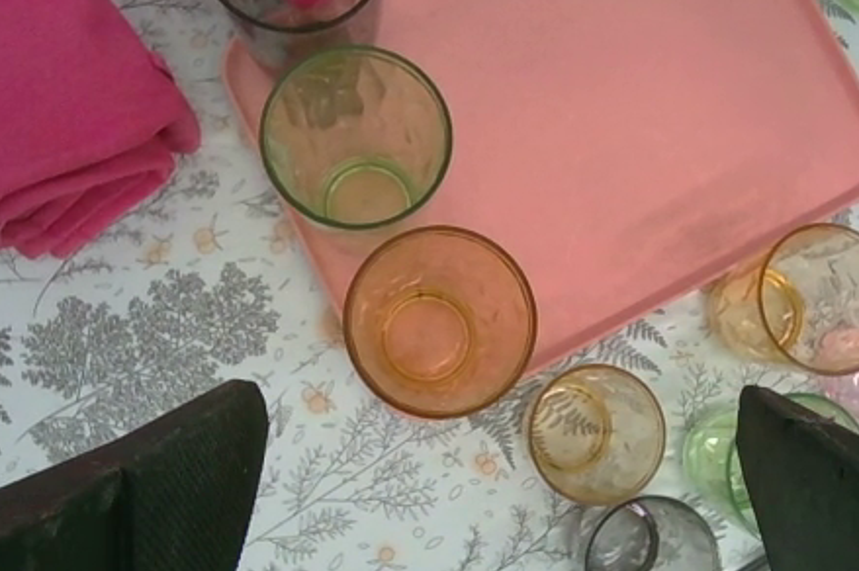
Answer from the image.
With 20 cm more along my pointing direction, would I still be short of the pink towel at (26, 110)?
yes
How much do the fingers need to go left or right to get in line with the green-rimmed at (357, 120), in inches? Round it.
3 in left
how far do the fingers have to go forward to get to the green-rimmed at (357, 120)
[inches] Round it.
10 in
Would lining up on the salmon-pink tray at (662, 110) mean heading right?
yes
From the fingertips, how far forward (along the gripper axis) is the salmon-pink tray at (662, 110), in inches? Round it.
13 in
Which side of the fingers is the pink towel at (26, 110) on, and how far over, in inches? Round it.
9 in left
